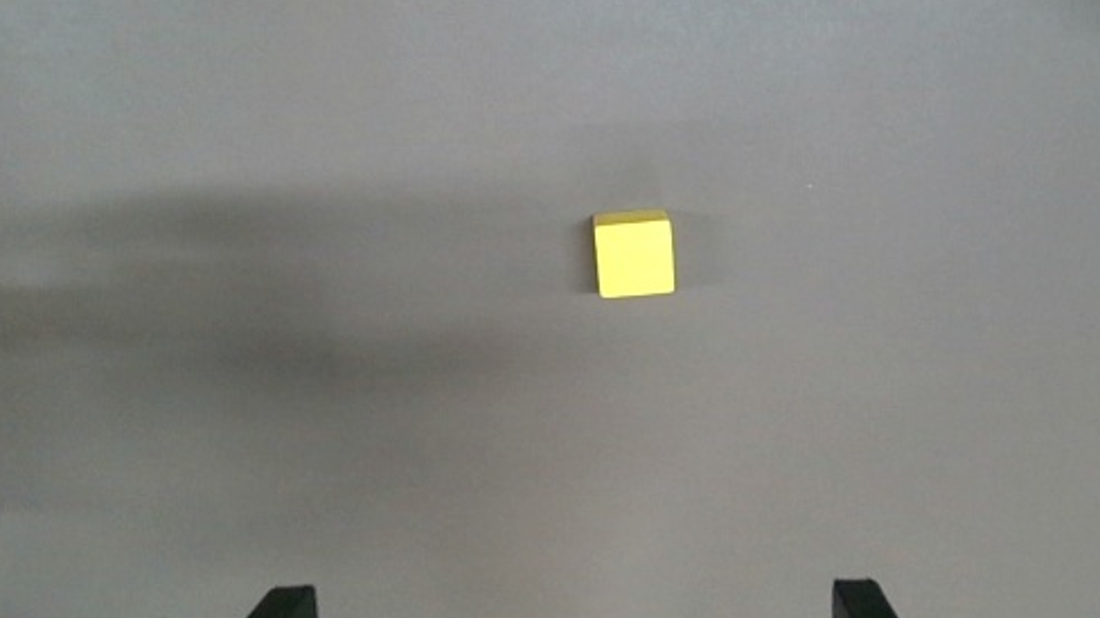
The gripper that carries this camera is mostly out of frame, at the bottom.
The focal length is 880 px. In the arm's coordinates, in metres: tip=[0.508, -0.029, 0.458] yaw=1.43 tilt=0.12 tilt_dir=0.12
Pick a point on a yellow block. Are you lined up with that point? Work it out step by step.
Yellow block: pixel (632, 242)
Going straight down, the gripper lands at: (591, 217)
Offset right in the image ≈ 0.027 m
Offset up in the image ≈ -0.010 m
Image right, in the arm's axes = (cos(yaw), sin(yaw)) = (cos(1.43), sin(1.43)) = (0.140, 0.990)
Image up, in the arm's axes = (-sin(yaw), cos(yaw)) = (-0.990, 0.140)
Move = offset right * image right + offset up * image up = 0.027 * (0.140, 0.990) + (-0.010) * (-0.990, 0.140) = (0.014, 0.025) m
Target = tip + move = (0.508, -0.029) + (0.014, 0.025) = (0.522, -0.004) m
Distance to move = sqrt(0.014^2 + 0.025^2) = 0.029 m
Lined up (within 0.02 m)? 0.029 >= 0.02, so no
